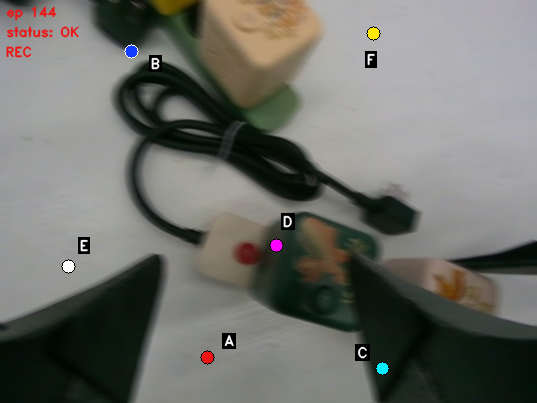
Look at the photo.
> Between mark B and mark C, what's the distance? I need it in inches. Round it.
about 11 inches
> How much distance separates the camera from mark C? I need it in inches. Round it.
about 4 inches
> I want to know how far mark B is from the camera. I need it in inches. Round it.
about 10 inches
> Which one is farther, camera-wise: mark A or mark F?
mark F
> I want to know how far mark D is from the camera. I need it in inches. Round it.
about 8 inches
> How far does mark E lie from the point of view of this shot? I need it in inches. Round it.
about 9 inches
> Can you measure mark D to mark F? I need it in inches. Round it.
about 10 inches
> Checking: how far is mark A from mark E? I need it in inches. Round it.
about 5 inches
